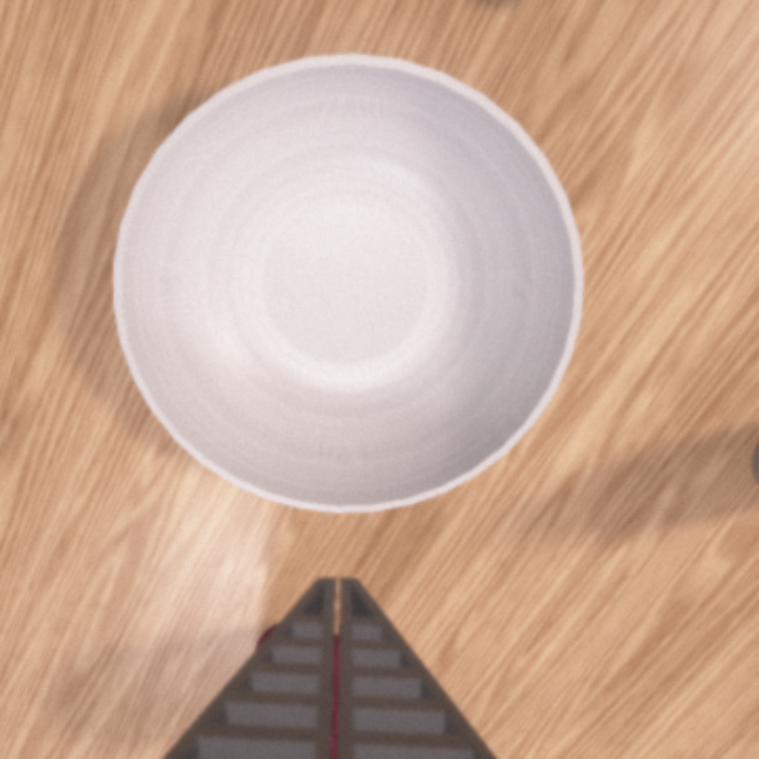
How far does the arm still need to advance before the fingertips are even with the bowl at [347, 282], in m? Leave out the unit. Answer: 0.158
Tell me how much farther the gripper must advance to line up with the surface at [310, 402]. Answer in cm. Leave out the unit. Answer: 15.5
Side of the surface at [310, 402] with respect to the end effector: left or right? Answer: left
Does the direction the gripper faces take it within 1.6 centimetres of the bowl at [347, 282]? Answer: No.
